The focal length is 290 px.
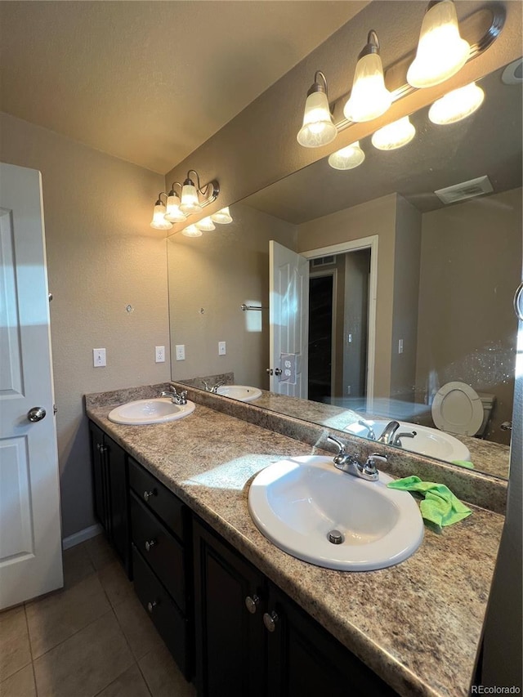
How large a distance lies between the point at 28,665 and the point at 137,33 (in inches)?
98.1

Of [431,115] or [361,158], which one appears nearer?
[431,115]

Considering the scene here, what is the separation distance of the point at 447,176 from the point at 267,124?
0.85 meters

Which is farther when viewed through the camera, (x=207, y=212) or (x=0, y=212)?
(x=207, y=212)

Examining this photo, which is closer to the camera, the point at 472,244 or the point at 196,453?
the point at 472,244

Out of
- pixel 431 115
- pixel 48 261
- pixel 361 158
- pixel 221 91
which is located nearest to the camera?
pixel 431 115

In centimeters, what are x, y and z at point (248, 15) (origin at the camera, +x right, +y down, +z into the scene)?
(-5, -116, 102)

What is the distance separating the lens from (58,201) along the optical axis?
1.65 metres

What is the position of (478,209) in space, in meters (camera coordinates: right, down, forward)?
(0.67, -0.43, 0.91)

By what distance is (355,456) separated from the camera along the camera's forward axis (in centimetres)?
106

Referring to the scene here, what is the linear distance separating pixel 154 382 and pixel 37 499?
0.88 metres

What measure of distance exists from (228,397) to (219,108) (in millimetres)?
1508

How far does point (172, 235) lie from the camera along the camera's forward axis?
2.06 metres

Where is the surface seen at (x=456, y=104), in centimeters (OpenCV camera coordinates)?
(58, -72, 87)

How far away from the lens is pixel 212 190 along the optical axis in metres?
1.71

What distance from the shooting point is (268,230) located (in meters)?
1.57

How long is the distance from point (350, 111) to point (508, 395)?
100cm

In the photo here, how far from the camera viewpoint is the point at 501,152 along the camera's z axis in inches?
32.7

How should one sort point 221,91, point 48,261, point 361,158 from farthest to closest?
1. point 48,261
2. point 221,91
3. point 361,158

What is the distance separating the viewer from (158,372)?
2.11 m

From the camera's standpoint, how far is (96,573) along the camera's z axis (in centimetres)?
162

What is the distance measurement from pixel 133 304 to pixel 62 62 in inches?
45.5

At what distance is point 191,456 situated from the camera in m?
1.15
